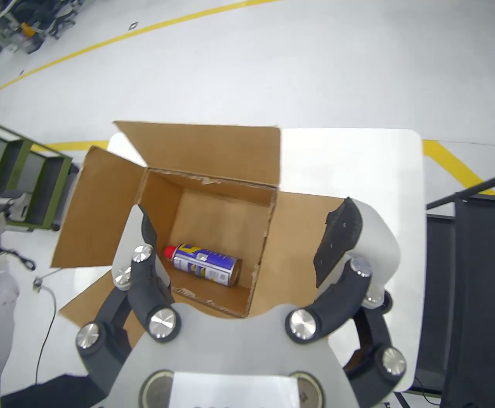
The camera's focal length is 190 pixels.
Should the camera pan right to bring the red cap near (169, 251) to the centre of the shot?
no
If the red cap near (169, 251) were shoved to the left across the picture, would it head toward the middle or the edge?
the edge
